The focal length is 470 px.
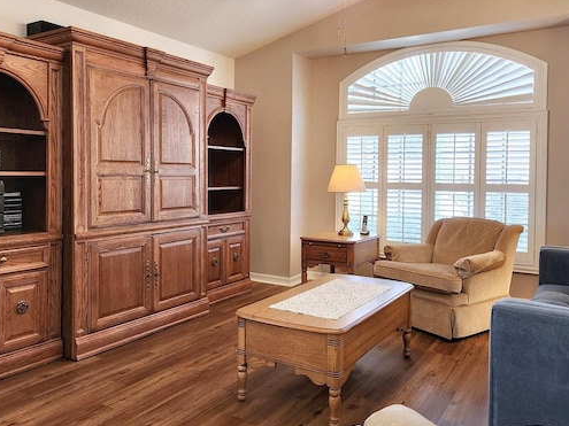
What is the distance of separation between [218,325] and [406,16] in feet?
11.3

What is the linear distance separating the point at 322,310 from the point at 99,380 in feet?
4.78

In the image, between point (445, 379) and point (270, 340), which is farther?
point (445, 379)

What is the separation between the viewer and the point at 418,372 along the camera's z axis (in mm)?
3094

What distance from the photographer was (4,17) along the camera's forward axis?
329 cm

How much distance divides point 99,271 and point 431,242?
9.56 feet

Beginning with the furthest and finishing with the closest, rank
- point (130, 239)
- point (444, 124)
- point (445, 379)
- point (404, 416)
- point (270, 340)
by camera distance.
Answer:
point (444, 124) > point (130, 239) > point (445, 379) > point (270, 340) > point (404, 416)

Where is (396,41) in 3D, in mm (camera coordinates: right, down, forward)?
(1147, -1764, 4810)

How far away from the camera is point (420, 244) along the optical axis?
4.65 m

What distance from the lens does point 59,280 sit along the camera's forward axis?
3260mm

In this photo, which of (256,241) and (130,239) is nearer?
(130,239)

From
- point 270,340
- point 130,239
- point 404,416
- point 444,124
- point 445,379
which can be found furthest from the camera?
point 444,124

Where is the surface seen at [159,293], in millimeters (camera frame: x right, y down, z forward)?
(-1014, 649, 3838)

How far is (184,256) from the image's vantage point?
13.4 ft

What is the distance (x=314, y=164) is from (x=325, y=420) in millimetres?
3632

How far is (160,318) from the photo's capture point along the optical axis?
3.83m

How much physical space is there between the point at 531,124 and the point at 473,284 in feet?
5.93

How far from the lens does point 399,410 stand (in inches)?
39.9

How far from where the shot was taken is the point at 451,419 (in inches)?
97.9

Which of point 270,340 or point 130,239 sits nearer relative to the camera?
point 270,340

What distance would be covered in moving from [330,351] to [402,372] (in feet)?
3.20

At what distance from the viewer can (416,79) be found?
5.03 m

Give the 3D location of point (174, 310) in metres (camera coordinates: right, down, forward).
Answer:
(-0.92, 0.81, 3.96)
